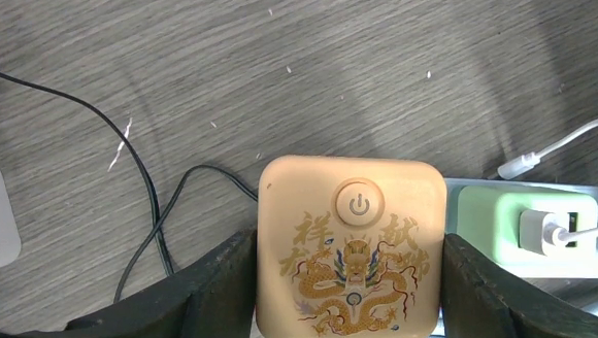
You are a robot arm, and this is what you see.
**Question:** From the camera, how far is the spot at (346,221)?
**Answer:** roughly 120 mm

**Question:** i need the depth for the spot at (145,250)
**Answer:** roughly 215 mm

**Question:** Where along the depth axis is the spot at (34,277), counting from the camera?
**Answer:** roughly 215 mm

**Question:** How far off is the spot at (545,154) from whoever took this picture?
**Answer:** roughly 217 mm

